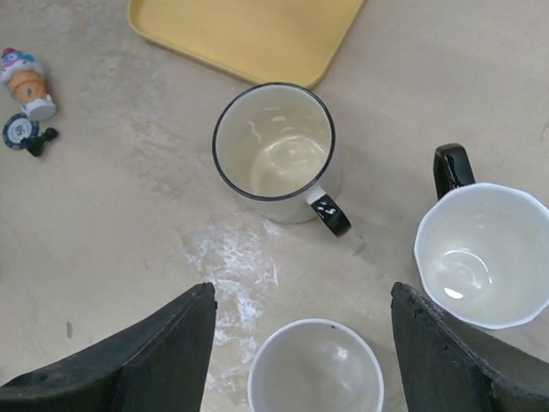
Since the mug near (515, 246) won't move, the yellow board near (261, 27) must go to the right in the image to meet it.
Along the camera's depth axis, the mug relative to the yellow board near (261, 27) is closer.
In this shot, the vertical image direction of the mug with respect to the yellow board near (261, 27) is down.
